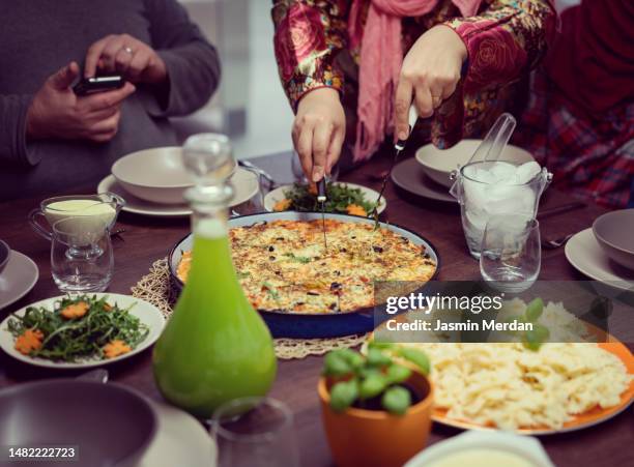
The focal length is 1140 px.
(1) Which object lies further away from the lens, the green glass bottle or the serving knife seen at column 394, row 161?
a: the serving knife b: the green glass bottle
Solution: a
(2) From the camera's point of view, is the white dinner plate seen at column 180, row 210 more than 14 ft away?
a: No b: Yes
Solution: a
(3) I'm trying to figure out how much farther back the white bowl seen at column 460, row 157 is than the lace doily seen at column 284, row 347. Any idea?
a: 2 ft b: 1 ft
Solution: a
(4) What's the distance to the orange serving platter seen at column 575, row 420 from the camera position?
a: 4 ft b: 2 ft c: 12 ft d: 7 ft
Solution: a
